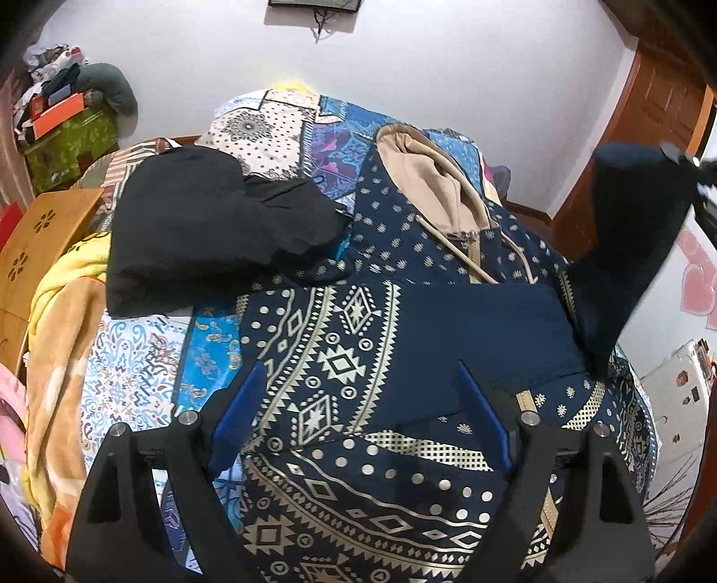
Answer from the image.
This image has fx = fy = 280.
Give me the range from the camera to pixel 349,198. -> The camera is 366 mm from pixel 349,198.
Tell me the distance between pixel 173,326 and pixel 229,150. -> Around 315 mm, point to point.
Length of the straight line joining pixel 293,476 and pixel 349,198? -> Roughly 333 mm in a straight line.
